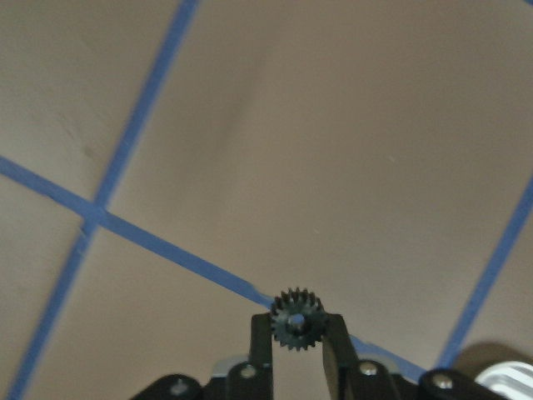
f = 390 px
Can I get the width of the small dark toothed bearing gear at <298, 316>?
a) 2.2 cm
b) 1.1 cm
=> a
